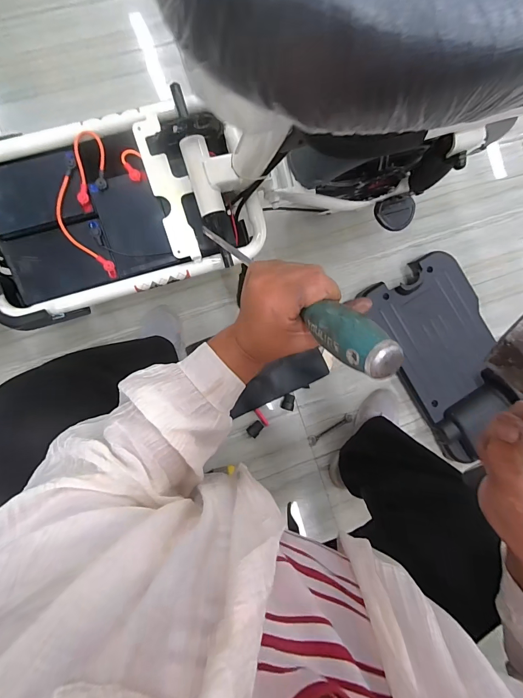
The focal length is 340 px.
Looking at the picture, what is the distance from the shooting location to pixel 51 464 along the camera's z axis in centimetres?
30.3

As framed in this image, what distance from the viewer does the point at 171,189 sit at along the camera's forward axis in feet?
1.74

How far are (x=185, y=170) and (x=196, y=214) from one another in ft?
0.22

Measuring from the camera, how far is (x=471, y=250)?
0.89 m

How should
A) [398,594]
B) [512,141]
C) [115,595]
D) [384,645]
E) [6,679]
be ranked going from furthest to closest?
[512,141] → [398,594] → [384,645] → [115,595] → [6,679]

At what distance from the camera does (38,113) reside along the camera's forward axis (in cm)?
82.6

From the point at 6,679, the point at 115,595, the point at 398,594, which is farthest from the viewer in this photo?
the point at 398,594

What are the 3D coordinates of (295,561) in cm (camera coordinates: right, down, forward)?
(2.8, 17.3, 28.1)

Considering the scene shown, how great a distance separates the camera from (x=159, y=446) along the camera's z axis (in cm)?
29.9

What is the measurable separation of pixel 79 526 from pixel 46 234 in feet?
1.53

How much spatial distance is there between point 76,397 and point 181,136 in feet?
1.32

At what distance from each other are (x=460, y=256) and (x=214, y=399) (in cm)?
85.4

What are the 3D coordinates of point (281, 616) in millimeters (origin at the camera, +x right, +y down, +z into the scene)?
(13, 177, 230)

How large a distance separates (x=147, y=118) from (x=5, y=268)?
31.8 cm

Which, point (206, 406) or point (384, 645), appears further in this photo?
point (206, 406)

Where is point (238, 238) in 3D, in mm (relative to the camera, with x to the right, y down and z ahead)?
(-41, -193, 586)

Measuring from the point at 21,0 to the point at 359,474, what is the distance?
132.3 cm

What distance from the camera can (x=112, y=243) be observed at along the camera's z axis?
54.4 centimetres

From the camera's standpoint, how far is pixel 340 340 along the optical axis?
0.723 feet

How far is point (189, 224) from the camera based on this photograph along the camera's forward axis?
1.772 ft

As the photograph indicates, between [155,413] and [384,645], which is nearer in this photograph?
[384,645]

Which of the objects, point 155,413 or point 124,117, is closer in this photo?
point 155,413

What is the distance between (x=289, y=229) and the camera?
820mm
